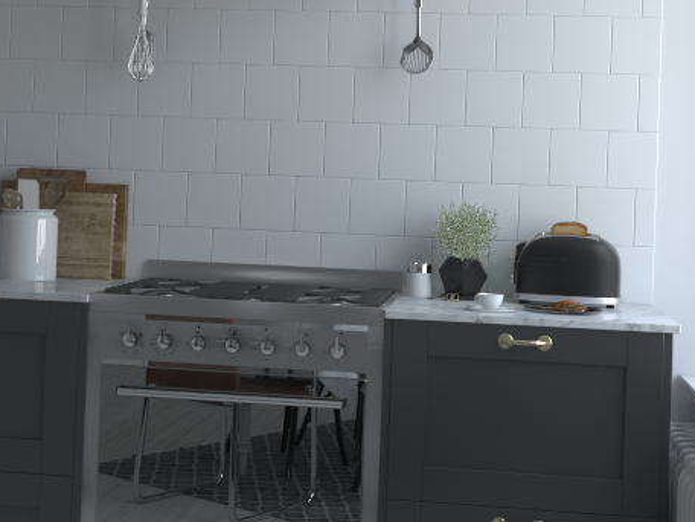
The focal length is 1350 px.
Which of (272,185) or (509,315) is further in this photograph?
(272,185)

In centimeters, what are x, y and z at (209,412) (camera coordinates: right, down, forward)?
(-36, 39, 351)

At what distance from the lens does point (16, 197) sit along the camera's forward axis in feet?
12.8

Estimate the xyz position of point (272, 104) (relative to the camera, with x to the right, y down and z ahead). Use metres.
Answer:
(-0.23, -0.47, 4.07)

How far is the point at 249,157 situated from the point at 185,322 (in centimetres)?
75

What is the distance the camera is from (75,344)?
354cm

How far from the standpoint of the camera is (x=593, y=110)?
397 cm

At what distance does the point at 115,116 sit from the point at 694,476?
2011mm

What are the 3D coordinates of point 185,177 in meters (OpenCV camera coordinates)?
(-0.50, -0.25, 4.11)

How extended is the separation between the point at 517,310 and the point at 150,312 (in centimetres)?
96

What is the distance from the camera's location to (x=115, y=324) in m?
3.53

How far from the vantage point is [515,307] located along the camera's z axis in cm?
368

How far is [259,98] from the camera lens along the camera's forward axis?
13.4 ft

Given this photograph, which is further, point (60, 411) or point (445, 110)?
point (445, 110)

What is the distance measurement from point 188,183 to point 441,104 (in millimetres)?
805

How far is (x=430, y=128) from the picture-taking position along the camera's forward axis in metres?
4.02

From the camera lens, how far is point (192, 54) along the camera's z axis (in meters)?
4.09

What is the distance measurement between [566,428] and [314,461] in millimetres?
638

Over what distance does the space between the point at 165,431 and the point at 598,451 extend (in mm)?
1099

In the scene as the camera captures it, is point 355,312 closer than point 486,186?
Yes

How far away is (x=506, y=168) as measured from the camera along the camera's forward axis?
400cm
